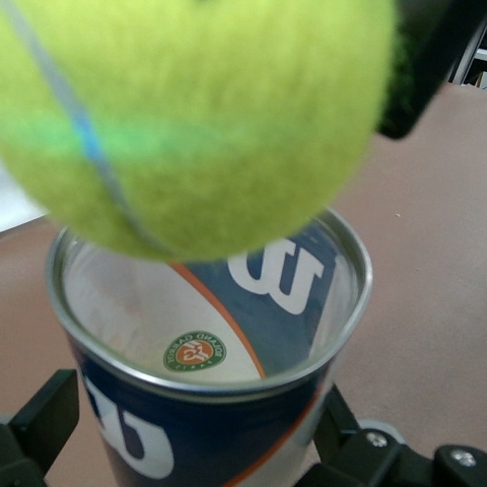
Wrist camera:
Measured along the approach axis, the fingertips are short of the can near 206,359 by 1.0 cm.
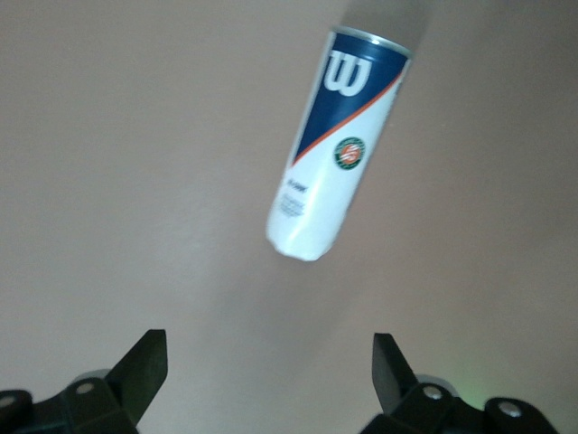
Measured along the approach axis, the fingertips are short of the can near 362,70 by 13.0 cm.
